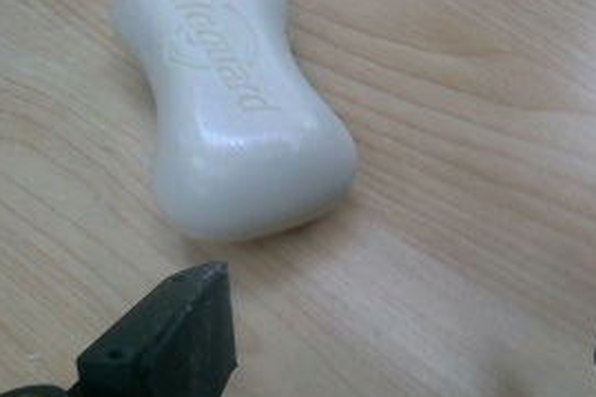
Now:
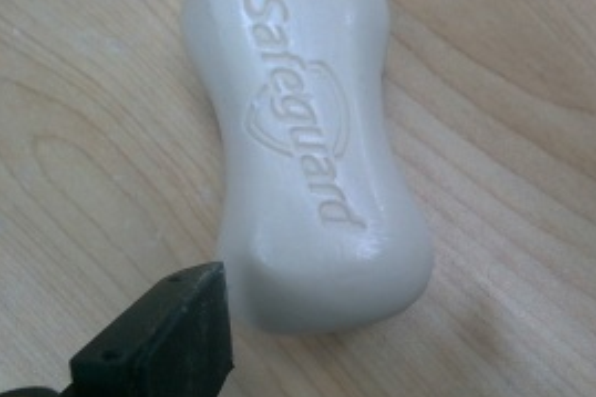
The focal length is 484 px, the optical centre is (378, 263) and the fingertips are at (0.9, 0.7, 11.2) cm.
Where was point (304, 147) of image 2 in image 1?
[219, 62]
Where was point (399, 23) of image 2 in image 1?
[300, 18]
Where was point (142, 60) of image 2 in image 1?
[83, 72]
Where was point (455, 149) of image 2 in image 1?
[367, 96]
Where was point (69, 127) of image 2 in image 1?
[16, 128]
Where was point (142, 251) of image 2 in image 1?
[88, 216]
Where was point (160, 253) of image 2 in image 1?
[105, 215]
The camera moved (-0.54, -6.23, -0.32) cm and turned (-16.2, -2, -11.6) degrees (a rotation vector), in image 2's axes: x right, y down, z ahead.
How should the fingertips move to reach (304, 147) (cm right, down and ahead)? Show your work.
Same point in image 1: (219, 62)
Lens distortion: small
With the camera's turn undone = (219, 62) rotated by (16.2, 2, 11.6) degrees = (276, -155)
Disparity in y = -155 - 147 = -302 px
Pixels from centre = -155 - 263 = -418 px
Depth = (focal length · move down - pixels from centre · move ahead) / disparity = (484 · (-6.23) - (-418) · (-0.32)) / (-302) = (-3015.32 - 133.76) / (-302) = -3149.08 / (-302) = 10.4 cm
Right of the camera = (x - centre x) · depth / focal length = (304 - 378) · 10.4 / 484 = -1.6 cm
Down from the camera = (y - centre y) · depth / focal length = (147 - 263) · 10.4 / 484 = -2.5 cm
Offset = (right, down, depth) - fingertips = (-1.6, -2.5, 10.4) - (0.9, 0.7, 11.2) = (-2.5, -3.2, -0.8) cm
Would the fingertips close on that exact spot? no
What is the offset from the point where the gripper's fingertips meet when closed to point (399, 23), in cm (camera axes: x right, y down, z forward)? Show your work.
Same point in image 1: (300, 18)
Lens distortion: small
With the camera's turn undone = (300, 18) rotated by (16.2, 2, 11.6) degrees = (380, -199)
Disparity in y = -199 - 23 = -222 px
Pixels from centre = -199 - 263 = -462 px
Depth = (focal length · move down - pixels from centre · move ahead) / disparity = (484 · (-6.23) - (-462) · (-0.32)) / (-222) = (-3015.32 - 147.84) / (-222) = -3163.16 / (-222) = 14.2 cm
Right of the camera = (x - centre x) · depth / focal length = (399 - 378) · 14.2 / 484 = 0.6 cm
Down from the camera = (y - centre y) · depth / focal length = (23 - 263) · 14.2 / 484 = -7.0 cm
Offset = (right, down, depth) - fingertips = (0.6, -7.0, 14.2) - (0.9, 0.7, 11.2) = (-0.3, -7.7, 3.0) cm
Would the fingertips close on that exact spot? no
